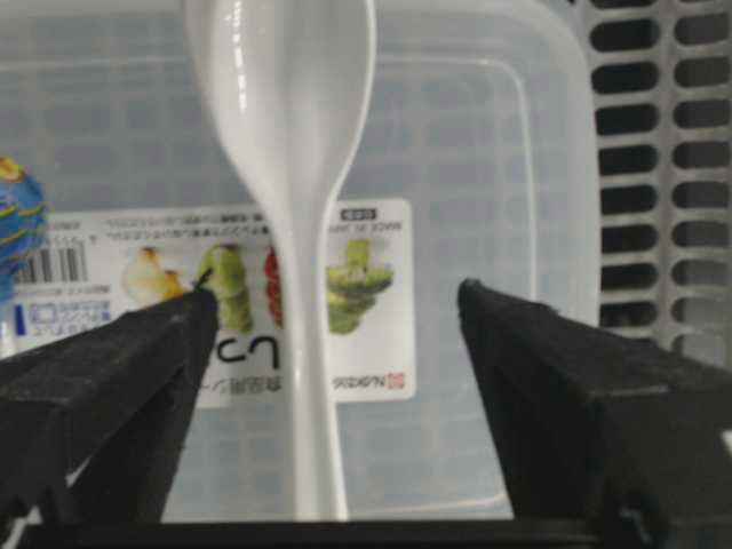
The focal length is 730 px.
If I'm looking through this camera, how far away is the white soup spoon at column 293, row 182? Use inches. 6.7
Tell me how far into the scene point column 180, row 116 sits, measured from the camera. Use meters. 0.178
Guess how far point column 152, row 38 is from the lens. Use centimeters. 17.5
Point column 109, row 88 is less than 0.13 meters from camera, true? No.
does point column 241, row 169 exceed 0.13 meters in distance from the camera Yes.
